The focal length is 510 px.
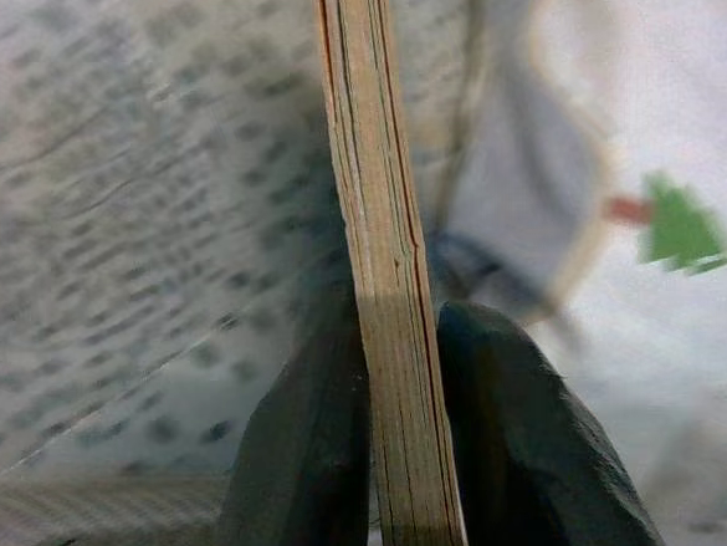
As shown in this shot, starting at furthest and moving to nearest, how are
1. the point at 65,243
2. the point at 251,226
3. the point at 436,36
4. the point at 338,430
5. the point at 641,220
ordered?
the point at 436,36
the point at 641,220
the point at 251,226
the point at 65,243
the point at 338,430

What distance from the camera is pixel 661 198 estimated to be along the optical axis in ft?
0.663

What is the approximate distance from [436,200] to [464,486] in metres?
0.188

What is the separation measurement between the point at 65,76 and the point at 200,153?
3.8 cm

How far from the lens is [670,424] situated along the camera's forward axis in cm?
19.6

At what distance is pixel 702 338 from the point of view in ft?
0.617

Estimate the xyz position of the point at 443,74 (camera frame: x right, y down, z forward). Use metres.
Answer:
(0.042, -0.105, 0.268)

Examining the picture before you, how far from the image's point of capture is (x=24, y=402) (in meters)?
0.111

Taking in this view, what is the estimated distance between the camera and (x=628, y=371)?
19.3 centimetres

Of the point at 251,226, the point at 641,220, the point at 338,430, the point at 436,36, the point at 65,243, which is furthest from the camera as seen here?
the point at 436,36

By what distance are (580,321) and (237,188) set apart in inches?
5.69

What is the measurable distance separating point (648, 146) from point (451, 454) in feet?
0.624

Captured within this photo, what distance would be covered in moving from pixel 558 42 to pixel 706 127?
0.283 feet

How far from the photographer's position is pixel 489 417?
2.59 inches

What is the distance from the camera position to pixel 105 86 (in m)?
0.133

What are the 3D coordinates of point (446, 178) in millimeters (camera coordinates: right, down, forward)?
(42, -47, 254)

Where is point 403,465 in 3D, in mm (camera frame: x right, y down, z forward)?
(6, 29, 74)

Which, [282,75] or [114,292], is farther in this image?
[282,75]

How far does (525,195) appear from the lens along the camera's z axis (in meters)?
0.242

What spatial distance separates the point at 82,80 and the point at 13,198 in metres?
0.036

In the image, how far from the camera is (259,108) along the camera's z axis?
0.167 meters

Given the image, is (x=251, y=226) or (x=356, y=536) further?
(x=251, y=226)

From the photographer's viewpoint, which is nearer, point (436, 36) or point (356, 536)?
point (356, 536)
